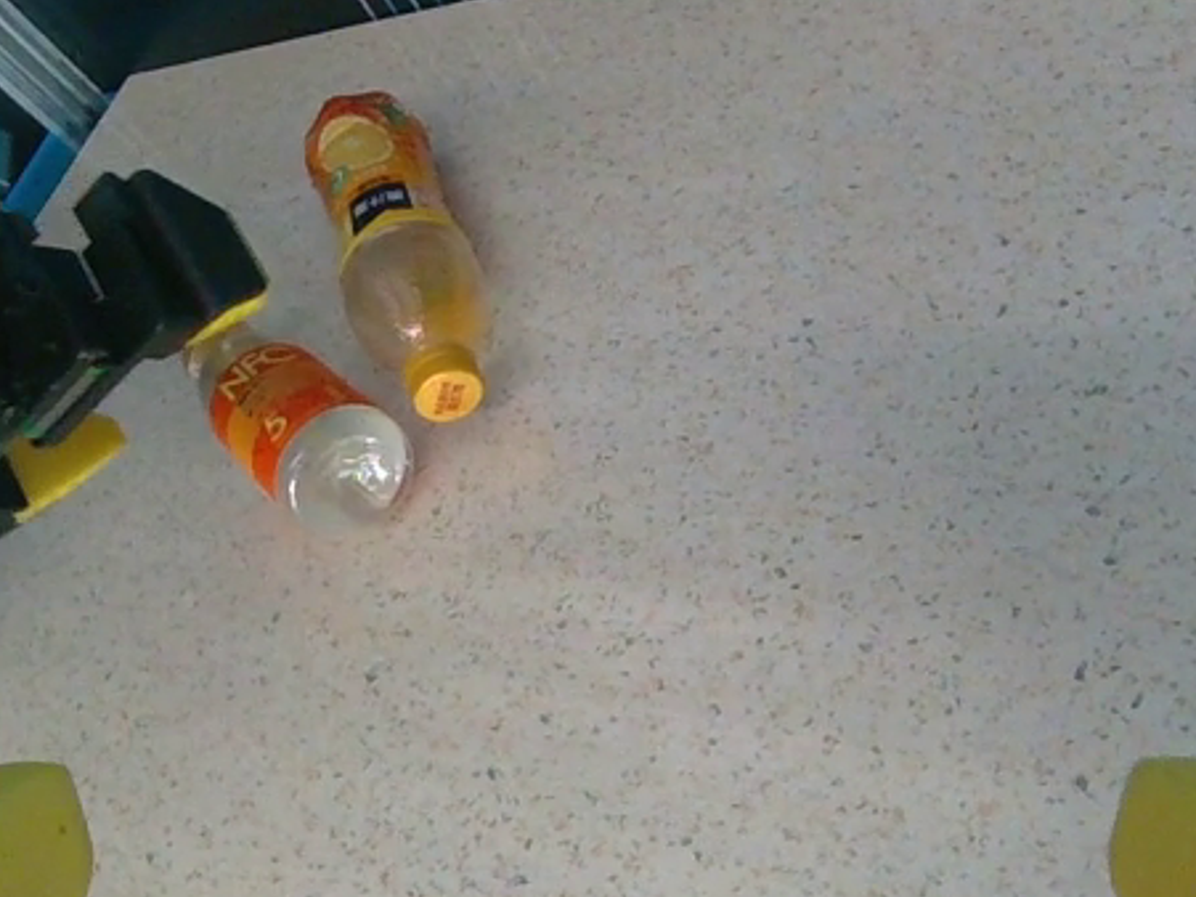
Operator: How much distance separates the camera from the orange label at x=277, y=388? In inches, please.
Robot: 16.9 in
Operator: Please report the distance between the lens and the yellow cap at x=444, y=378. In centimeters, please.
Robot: 41.7 cm
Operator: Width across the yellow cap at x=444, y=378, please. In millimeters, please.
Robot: 29 mm
